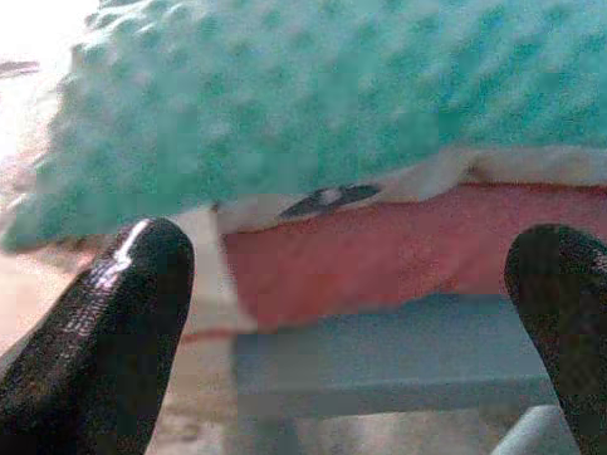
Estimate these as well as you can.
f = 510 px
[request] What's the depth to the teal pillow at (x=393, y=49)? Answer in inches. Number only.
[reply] 7.6
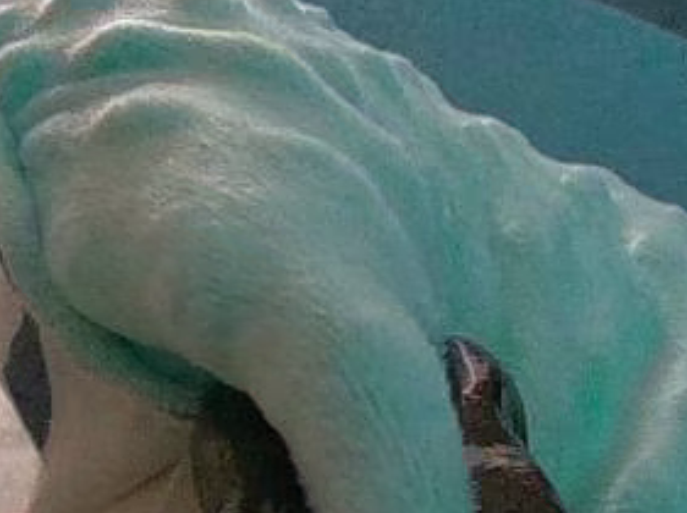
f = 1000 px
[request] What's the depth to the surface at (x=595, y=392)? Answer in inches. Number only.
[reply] 4.8
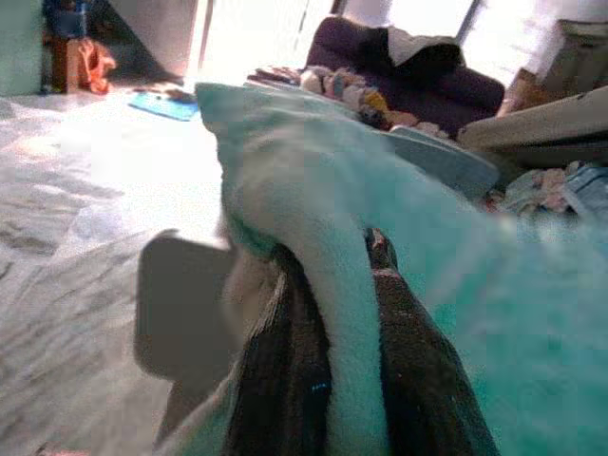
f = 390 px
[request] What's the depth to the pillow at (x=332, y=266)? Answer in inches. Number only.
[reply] 2.5
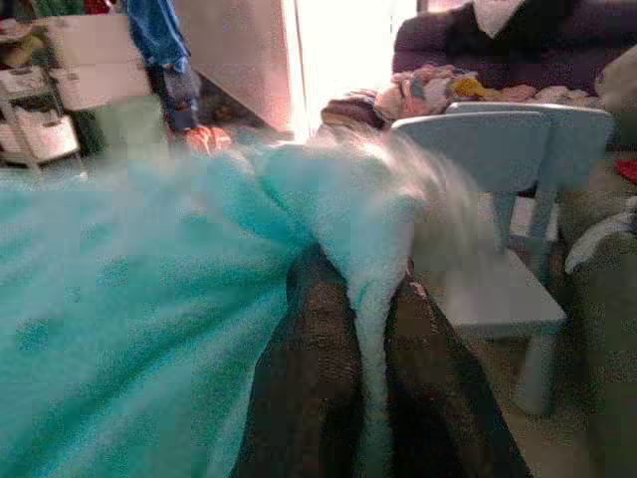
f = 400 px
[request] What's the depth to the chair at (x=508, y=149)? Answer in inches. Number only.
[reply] 37.7
